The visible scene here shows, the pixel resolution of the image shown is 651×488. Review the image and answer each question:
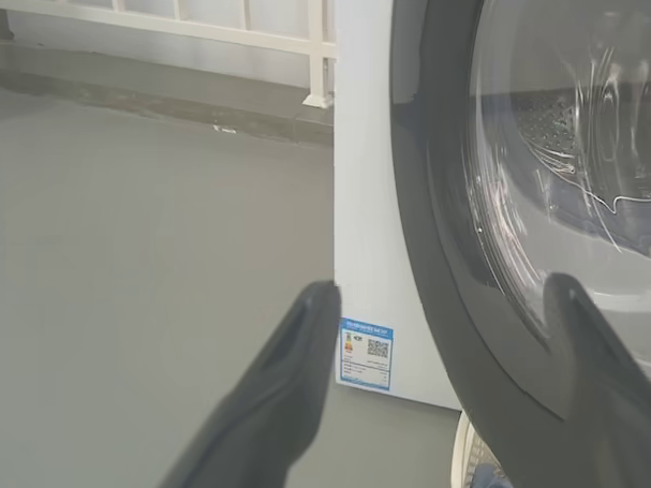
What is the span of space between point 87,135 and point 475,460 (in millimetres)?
1354

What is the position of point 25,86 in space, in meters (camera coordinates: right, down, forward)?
(-0.850, -0.459, 1.744)

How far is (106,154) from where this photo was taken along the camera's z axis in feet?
4.689

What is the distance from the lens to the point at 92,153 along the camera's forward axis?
1.440 m

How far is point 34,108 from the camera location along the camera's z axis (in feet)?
5.647

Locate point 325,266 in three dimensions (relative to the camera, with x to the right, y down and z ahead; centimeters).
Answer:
(0.4, 4.2, 99.9)

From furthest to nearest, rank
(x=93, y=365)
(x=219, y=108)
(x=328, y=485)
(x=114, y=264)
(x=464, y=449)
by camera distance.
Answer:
(x=219, y=108), (x=114, y=264), (x=93, y=365), (x=328, y=485), (x=464, y=449)

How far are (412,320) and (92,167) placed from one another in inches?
39.62

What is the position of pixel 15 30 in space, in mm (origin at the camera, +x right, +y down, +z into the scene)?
(-917, -647, 1813)

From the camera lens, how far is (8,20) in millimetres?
1786

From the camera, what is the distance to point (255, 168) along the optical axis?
1.361 meters

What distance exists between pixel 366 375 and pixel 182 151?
0.942 meters

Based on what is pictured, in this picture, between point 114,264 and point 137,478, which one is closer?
point 137,478

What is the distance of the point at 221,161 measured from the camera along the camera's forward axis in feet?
4.602

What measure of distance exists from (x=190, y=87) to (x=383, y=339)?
1.202 metres

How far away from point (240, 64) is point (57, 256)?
84.2cm

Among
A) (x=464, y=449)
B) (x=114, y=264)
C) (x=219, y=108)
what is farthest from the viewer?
(x=219, y=108)

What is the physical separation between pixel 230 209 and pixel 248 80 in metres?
0.637

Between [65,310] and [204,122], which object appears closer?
[65,310]

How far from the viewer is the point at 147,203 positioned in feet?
3.985

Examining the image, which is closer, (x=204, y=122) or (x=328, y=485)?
(x=328, y=485)

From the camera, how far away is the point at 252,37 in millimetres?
1486

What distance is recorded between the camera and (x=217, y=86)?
1.626 meters
